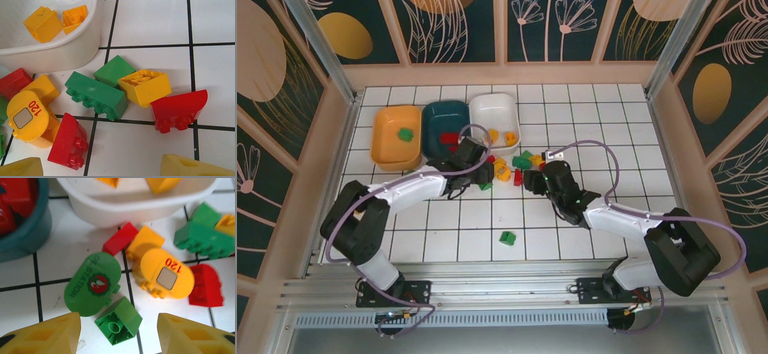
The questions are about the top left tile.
depth to the long green brick at (96, 94) ... 7.6 in
the red brick at (67, 140) left or right of hand ... left
TCP to the red brick at (67, 140) along tool axis ... 2.9 in
